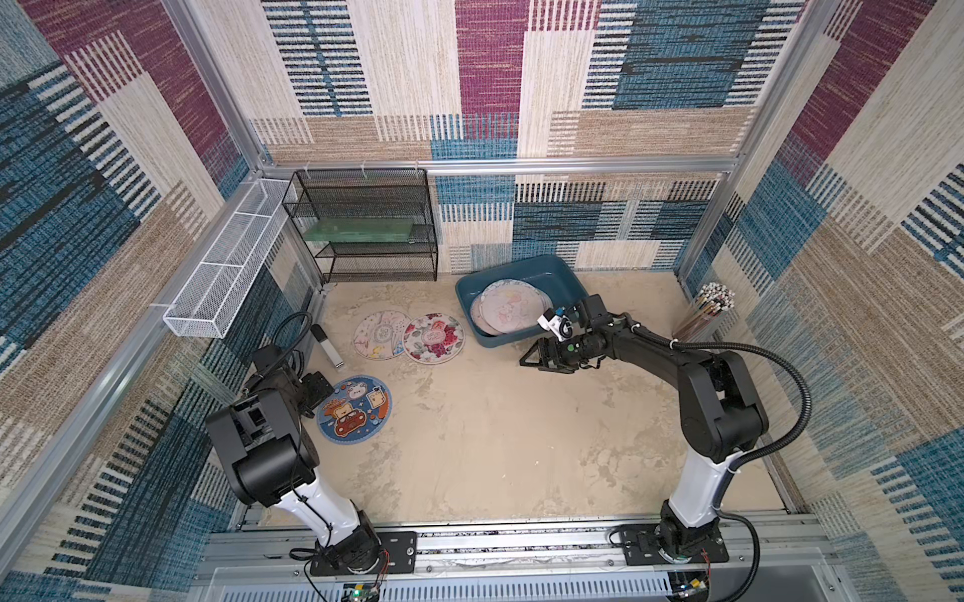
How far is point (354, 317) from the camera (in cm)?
113.9
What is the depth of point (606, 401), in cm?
95.5
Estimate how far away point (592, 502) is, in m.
0.809
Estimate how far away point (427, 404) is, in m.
0.957
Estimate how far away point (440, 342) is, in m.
1.066
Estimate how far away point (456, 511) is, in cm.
80.3
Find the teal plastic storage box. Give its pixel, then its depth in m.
(566, 290), 1.172 m
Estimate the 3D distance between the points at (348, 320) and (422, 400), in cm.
35.6
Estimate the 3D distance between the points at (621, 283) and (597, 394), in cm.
41.6
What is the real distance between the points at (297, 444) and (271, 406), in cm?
6.2
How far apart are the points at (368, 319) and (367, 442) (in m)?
0.371
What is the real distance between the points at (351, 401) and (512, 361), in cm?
42.7
